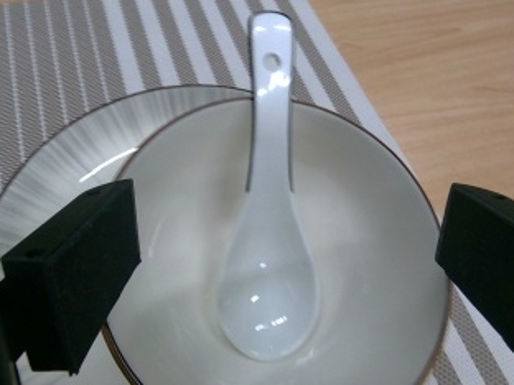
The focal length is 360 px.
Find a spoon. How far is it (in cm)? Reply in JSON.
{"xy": [269, 237], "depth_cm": 14.4}
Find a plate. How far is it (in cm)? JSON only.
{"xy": [61, 175], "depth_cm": 17.3}
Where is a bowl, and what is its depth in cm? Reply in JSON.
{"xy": [368, 188], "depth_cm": 13.9}
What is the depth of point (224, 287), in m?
0.143
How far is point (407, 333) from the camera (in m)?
0.118
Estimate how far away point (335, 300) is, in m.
0.145
